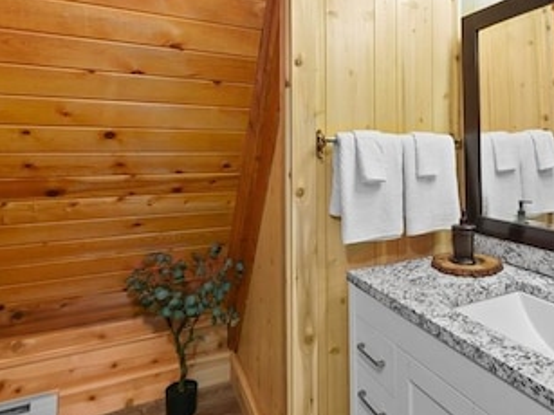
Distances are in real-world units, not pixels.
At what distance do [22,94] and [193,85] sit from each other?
522 mm

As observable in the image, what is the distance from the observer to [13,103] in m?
1.69

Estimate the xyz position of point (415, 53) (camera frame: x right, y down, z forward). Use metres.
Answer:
(0.53, -0.59, 1.54)

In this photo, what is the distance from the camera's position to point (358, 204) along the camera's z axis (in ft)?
4.64

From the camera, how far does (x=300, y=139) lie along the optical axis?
146 cm

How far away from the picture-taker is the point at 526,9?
125 centimetres

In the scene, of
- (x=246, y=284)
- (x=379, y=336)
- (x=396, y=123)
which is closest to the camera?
(x=379, y=336)

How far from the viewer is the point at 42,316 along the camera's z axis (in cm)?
253

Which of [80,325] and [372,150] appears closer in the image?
[372,150]

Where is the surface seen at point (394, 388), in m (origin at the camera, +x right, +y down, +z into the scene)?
(0.34, 0.50, 1.20)

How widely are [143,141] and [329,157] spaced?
777 millimetres

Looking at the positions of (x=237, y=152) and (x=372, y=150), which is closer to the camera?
(x=372, y=150)

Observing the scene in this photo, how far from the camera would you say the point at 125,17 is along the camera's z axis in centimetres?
151

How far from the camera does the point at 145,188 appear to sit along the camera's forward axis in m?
2.06

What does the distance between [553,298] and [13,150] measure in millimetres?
1882

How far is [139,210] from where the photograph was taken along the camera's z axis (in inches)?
84.7

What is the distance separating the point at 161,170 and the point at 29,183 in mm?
452

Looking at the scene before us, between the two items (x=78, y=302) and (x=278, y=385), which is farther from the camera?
(x=78, y=302)

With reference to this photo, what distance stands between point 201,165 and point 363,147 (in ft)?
2.80

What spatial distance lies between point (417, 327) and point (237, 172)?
1225 millimetres

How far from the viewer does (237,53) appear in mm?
1651

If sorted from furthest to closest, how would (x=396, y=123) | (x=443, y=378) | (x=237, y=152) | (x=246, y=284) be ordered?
(x=246, y=284), (x=237, y=152), (x=396, y=123), (x=443, y=378)

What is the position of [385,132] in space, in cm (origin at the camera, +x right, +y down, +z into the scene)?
(40, -27, 150)
